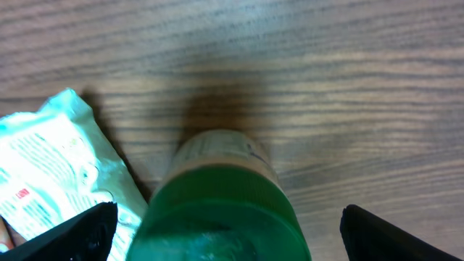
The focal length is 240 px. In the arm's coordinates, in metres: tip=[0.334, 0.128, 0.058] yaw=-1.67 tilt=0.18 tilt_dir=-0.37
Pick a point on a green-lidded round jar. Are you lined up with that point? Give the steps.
Green-lidded round jar: pixel (220, 217)
Going straight down, the gripper lands at: (225, 157)
Gap right in the image ≈ -0.004 m
Gap up in the image ≈ 0.017 m, after correcting for the viewing angle (in raw pixels, the point is below the landing spot)
Image right, in the arm's axes = (cos(yaw), sin(yaw)) = (cos(-1.67), sin(-1.67)) = (-0.099, -0.995)
Image up, in the arm's axes = (-sin(yaw), cos(yaw)) = (0.995, -0.099)
Move = gap right × image right + gap up × image up = -0.004 × (-0.099, -0.995) + 0.017 × (0.995, -0.099) = (0.017, 0.002) m
New position = tip + move = (0.334, 0.128) + (0.017, 0.002) = (0.351, 0.130) m
Distance to move = √(0.017² + 0.002²) = 0.017 m
Lined up (within 0.02 m)? 0.017 < 0.02, so yes
